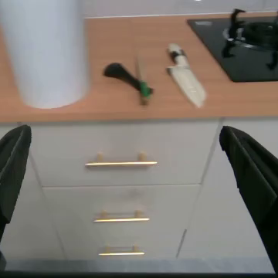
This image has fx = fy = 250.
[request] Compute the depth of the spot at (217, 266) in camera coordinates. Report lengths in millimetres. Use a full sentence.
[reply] Measured from the camera, the spot at (217, 266) is 913 millimetres away.
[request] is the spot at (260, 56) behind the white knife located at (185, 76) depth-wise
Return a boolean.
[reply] true
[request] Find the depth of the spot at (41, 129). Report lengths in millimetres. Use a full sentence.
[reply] The spot at (41, 129) has a depth from the camera of 432 millimetres.
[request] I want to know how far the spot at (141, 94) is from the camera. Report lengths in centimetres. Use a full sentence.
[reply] From the viewpoint of this photo, the spot at (141, 94) is 45.2 centimetres away.
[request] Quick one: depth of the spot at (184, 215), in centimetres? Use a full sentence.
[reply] From the lens, the spot at (184, 215) is about 67.3 centimetres away.
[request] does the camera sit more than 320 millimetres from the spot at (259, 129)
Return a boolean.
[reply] true
